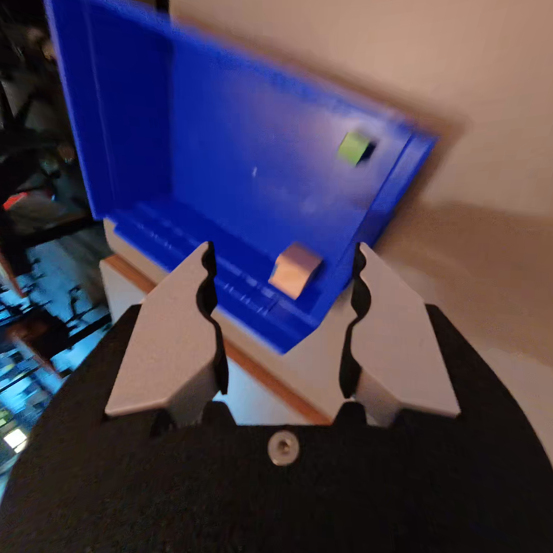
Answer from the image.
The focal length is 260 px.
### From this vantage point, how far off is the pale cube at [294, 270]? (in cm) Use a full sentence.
Measured from the camera, the pale cube at [294, 270] is 27.3 cm away.

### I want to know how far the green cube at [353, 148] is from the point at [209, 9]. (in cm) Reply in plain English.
Straight-line distance, the green cube at [353, 148] to the point at [209, 9]: 18.9 cm.

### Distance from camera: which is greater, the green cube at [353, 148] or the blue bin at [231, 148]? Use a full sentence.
Comparing how far the green cube at [353, 148] and the blue bin at [231, 148] are from the camera, the farther is the blue bin.

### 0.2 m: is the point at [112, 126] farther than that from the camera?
yep

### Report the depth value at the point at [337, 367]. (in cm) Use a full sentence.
The range from the camera to the point at [337, 367] is 37.7 cm.

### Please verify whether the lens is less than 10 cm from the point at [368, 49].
nope

